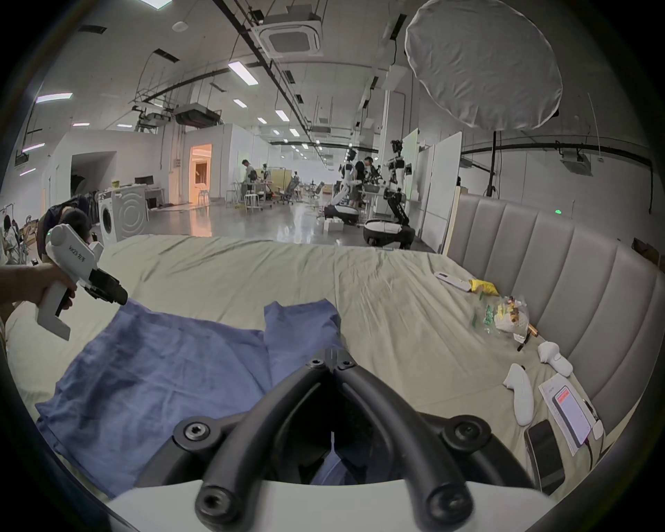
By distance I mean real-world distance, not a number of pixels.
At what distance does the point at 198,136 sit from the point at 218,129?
34.95 inches

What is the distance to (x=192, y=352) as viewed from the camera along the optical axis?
0.265 m

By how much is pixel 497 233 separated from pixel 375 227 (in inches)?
80.25

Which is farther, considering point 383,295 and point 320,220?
point 320,220

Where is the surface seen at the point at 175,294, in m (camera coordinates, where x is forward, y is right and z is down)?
(0.408, -0.416, 0.075)

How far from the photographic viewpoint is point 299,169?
6262mm

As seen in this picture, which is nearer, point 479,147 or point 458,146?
point 458,146

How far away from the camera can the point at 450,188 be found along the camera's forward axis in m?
2.176

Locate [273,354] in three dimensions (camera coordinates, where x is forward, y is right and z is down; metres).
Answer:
(0.297, -0.099, 0.147)

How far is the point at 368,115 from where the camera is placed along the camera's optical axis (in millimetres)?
5594

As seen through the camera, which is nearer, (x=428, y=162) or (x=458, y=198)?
(x=458, y=198)

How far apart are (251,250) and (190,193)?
740.3 cm

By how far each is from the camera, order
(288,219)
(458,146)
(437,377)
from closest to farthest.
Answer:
(437,377), (458,146), (288,219)

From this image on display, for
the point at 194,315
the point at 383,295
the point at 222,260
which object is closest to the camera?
the point at 194,315

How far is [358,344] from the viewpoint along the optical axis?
35.5cm

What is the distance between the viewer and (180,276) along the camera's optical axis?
1.624ft

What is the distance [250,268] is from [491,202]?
965mm

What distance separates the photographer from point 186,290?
43.6cm

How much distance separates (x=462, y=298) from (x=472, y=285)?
0.348ft

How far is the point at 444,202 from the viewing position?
2351 mm

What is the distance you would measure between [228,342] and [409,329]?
0.372 meters

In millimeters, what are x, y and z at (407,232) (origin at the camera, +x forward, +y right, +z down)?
(2501, 1000, -454)

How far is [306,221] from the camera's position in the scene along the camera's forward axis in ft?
13.479
